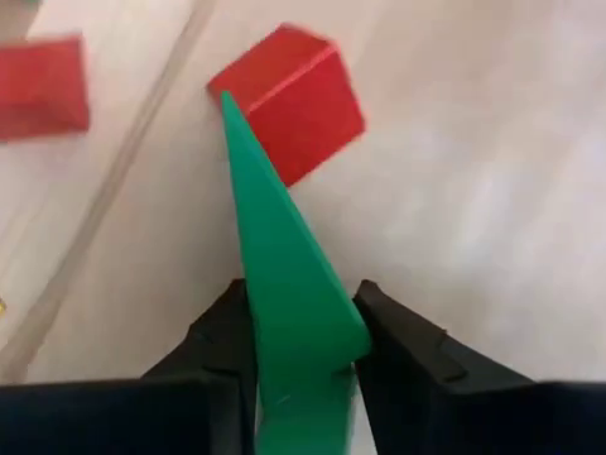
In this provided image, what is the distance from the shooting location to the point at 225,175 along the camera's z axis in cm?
12.1

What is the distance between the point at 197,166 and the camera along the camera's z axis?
0.396 ft

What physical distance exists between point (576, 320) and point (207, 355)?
115 mm

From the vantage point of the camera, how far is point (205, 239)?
120 mm

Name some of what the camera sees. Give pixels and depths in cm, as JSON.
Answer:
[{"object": "green block", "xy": [283, 285], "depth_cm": 8.4}]

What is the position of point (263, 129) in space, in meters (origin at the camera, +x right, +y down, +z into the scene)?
(-0.010, -0.025, 0.103)

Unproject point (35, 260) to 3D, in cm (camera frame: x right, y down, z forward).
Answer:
(-8.0, 1.0, 11.6)

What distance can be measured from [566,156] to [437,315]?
0.204ft

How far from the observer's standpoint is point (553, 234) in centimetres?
12.8

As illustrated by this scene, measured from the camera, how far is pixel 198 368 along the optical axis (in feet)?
0.199

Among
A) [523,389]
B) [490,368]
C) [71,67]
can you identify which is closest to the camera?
[523,389]

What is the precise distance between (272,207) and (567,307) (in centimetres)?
9.9

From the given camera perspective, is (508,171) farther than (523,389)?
Yes

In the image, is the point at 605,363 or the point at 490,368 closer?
the point at 490,368

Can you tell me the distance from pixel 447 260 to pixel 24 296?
127 millimetres

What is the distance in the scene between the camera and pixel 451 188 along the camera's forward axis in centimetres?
12.6

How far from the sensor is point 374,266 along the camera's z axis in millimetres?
123

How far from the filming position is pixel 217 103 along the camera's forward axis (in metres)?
0.118
